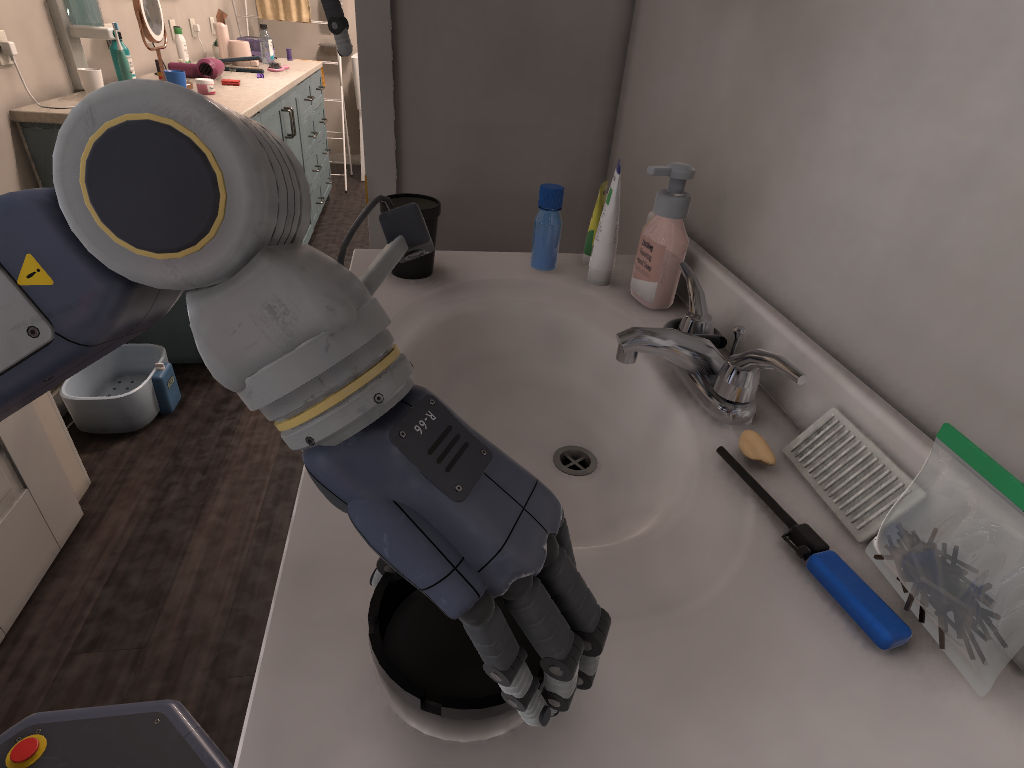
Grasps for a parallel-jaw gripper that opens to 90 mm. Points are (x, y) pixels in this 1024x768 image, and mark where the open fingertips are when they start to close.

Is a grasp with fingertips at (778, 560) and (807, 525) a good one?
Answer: Yes

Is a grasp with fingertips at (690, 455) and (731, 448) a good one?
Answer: No

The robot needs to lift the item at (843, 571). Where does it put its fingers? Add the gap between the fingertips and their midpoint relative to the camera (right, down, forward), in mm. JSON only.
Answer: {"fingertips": [[787, 570], [831, 544]], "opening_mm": 55, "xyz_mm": [227, 132, 429]}

